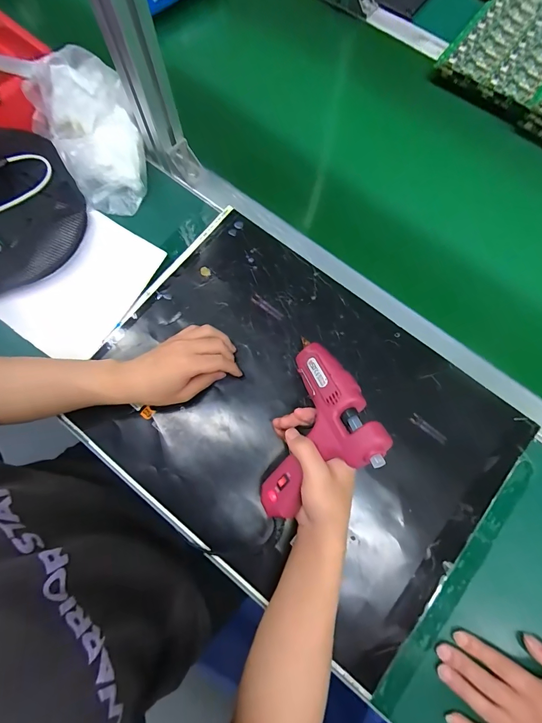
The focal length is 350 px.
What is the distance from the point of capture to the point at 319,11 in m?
0.596

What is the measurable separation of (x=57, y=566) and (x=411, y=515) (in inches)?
14.17

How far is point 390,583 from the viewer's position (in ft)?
1.255

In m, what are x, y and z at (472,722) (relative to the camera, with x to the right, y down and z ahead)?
(0.203, 0.363, 0.348)

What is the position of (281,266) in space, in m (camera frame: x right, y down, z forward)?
(0.015, -0.133, 0.485)

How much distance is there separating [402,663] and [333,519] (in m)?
0.197

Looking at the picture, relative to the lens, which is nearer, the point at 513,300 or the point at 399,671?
the point at 399,671

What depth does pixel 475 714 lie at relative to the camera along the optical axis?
0.348 meters

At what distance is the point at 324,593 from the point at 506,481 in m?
0.258

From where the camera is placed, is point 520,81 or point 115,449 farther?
point 520,81

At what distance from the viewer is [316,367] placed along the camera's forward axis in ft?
1.222

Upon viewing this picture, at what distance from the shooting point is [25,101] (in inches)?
18.61

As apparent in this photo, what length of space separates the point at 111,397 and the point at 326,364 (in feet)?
0.787

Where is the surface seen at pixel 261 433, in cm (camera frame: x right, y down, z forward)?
(-1.2, 8.8, 42.4)

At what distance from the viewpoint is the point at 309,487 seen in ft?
1.066

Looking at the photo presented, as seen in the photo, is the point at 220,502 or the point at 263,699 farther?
the point at 220,502

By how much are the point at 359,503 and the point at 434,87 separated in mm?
677

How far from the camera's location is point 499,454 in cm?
42.2

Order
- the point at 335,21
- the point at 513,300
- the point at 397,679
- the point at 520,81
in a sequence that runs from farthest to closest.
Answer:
1. the point at 513,300
2. the point at 335,21
3. the point at 520,81
4. the point at 397,679

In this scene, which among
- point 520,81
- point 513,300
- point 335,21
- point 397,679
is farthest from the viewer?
point 513,300

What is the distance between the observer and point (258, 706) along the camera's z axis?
317 millimetres

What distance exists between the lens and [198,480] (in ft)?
1.351

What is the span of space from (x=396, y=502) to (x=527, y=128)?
583mm
